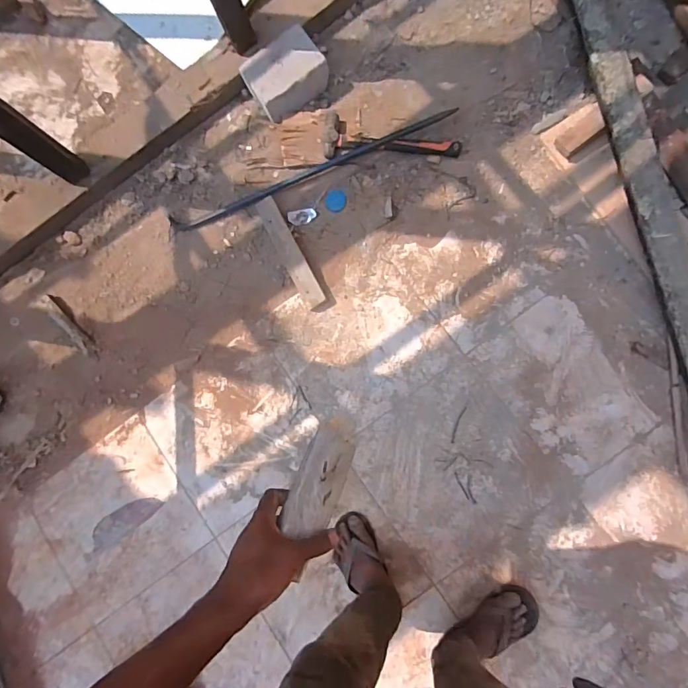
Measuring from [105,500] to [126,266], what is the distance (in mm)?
637

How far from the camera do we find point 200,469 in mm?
1123

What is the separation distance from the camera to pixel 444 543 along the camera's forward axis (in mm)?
1038

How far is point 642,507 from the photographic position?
39.29 inches

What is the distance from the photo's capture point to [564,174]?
3.524ft

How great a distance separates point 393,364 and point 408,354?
0.045 m

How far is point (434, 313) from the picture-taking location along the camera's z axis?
110.5 cm

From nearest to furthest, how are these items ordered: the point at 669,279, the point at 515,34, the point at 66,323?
the point at 669,279, the point at 515,34, the point at 66,323

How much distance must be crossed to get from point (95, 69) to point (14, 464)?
1171 millimetres

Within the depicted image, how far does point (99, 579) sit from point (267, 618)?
0.443 metres

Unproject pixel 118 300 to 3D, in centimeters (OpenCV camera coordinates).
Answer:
(-63.9, -12.4, 122.1)

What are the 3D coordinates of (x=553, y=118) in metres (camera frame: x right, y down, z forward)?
(0.529, -0.569, 1.090)

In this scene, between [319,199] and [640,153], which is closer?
[640,153]

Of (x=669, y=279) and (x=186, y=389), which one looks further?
(x=186, y=389)

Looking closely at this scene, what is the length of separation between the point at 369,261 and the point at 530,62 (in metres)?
0.641

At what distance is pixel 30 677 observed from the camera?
42.15 inches

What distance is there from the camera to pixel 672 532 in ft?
3.236

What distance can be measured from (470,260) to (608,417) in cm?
50.0

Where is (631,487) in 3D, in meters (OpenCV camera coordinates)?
(0.670, 0.334, 1.006)

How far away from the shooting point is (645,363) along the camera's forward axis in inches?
39.92

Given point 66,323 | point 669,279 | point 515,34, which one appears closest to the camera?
point 669,279

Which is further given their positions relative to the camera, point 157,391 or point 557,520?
point 157,391

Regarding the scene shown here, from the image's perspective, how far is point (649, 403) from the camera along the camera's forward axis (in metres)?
1.008
